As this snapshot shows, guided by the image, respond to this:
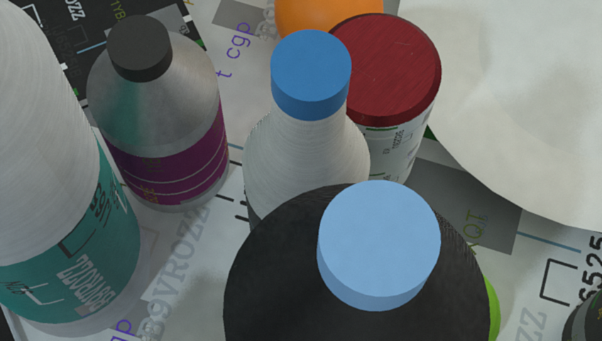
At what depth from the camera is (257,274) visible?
0.889 ft

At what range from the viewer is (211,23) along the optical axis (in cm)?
59.6

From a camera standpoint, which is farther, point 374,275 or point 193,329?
point 193,329

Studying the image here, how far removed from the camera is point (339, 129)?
357 mm

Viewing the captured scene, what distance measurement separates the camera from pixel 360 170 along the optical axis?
0.397m

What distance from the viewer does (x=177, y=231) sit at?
1.776ft

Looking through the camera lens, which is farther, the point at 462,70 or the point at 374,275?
the point at 462,70

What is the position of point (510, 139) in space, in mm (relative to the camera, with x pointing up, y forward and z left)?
(20, 558, -133)

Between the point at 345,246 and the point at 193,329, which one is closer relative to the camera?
the point at 345,246

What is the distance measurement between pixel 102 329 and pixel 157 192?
3.40 inches

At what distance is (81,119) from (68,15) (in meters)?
0.246

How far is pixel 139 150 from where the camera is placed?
1.487ft

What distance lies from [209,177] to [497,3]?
0.237m

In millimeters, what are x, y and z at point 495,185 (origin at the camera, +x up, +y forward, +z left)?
(-9, 530, -117)

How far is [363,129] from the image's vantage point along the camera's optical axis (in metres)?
0.445

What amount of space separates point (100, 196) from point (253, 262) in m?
0.140

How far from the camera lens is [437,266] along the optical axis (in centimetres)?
24.7

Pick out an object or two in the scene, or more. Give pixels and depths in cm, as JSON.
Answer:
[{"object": "bottle", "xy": [356, 271], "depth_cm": 21.3}]
